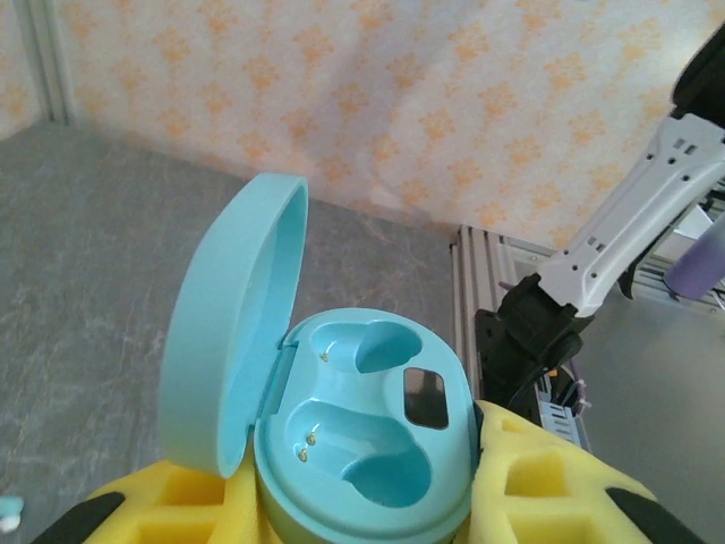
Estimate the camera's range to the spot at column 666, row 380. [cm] 62.9 cm.
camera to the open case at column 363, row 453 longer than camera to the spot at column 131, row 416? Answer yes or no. no
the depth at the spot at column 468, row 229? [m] Roughly 0.791 m from the viewpoint.
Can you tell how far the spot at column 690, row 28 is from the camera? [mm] Somewhere near 571 mm.
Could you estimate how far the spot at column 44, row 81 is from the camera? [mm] Approximately 708 mm.
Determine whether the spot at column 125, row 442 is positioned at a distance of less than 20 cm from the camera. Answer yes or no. no
